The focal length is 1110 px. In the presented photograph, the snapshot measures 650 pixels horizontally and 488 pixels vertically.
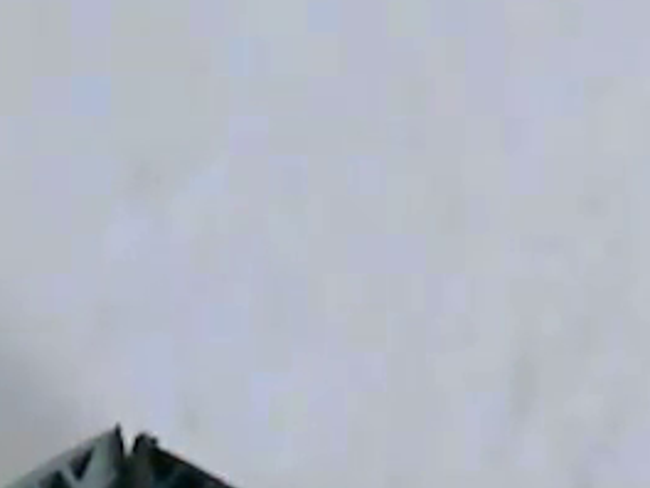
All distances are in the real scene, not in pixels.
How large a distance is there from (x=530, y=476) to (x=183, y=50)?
72 millimetres

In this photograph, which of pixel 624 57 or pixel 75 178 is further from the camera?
pixel 624 57

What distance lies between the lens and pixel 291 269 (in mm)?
146

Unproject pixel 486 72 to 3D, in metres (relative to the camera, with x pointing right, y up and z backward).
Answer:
(0.022, 0.023, -0.158)

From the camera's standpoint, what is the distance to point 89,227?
0.463 ft

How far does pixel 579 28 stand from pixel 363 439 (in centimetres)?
6.6

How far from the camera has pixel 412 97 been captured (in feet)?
0.51

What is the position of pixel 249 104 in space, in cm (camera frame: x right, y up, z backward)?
(-1.0, 1.9, -14.9)

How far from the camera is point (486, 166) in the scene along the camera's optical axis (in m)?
0.15

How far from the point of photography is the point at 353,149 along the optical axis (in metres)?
0.15

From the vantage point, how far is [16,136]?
14.2 cm

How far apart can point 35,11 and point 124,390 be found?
52 mm

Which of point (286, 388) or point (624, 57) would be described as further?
point (624, 57)

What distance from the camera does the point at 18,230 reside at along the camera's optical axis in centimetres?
13.9

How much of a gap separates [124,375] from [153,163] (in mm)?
28

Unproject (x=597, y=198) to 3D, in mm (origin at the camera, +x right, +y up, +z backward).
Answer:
(37, 6, -157)

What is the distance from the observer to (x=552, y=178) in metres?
0.16

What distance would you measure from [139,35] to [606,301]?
7.2 cm

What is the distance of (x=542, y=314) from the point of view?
152mm
